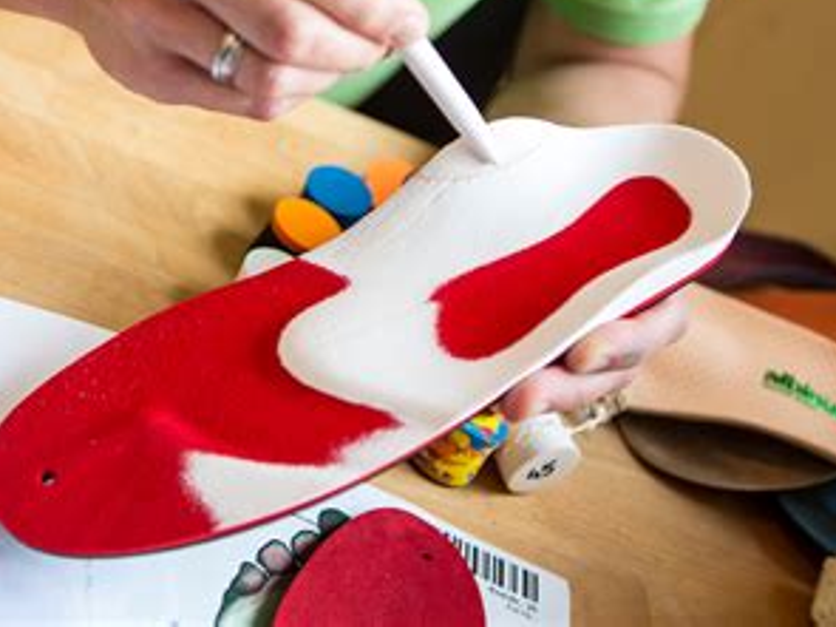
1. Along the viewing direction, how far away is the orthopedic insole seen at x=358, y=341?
Estimated at 63.5 cm.
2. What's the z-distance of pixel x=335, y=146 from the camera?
Roughly 81.3 cm.
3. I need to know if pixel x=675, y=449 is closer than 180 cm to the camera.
yes
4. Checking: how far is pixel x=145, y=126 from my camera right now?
Maybe 76.7 cm.
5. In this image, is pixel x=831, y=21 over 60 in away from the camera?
no
